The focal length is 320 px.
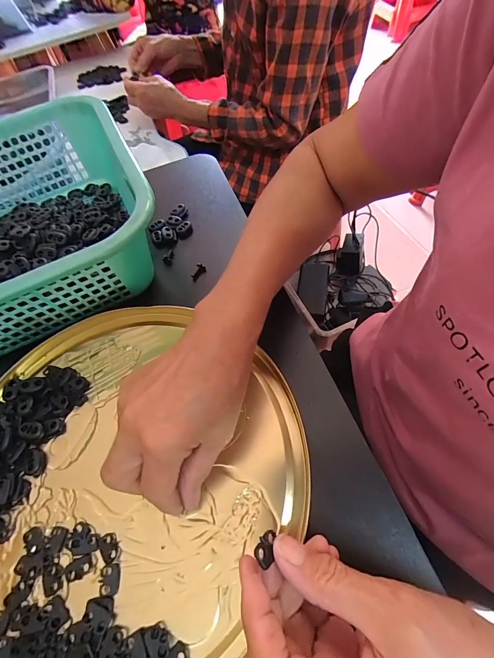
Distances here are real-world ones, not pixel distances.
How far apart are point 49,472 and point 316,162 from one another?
35.1 cm

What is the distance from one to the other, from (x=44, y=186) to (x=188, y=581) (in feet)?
1.63

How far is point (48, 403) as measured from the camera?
286 mm

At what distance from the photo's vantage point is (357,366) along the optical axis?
41.3 centimetres

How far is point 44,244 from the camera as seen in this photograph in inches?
13.09

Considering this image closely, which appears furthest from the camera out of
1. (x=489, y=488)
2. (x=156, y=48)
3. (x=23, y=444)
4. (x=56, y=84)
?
(x=56, y=84)

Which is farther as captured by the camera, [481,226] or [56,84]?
[56,84]

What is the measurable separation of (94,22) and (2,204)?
1.05m

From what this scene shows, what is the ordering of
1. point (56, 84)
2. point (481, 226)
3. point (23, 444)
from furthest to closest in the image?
point (56, 84), point (23, 444), point (481, 226)

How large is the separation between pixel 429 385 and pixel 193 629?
0.779 feet

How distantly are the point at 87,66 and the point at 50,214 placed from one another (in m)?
0.95

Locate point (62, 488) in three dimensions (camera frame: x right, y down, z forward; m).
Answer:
(-0.149, 0.129, 0.259)

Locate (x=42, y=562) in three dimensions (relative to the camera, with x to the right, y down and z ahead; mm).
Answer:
(-149, 171, 234)

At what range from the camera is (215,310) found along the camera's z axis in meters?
0.22

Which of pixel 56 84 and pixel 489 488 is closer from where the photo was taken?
pixel 489 488

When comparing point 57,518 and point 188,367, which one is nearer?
point 188,367

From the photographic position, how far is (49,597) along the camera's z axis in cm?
22.1

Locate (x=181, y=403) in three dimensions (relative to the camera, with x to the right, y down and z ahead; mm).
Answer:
(-39, 45, 193)

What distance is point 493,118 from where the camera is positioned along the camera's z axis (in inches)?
6.95

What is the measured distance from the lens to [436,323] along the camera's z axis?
0.23m

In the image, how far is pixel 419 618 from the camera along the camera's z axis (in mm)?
140

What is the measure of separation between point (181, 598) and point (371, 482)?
0.23m

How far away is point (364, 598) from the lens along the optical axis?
0.15 m
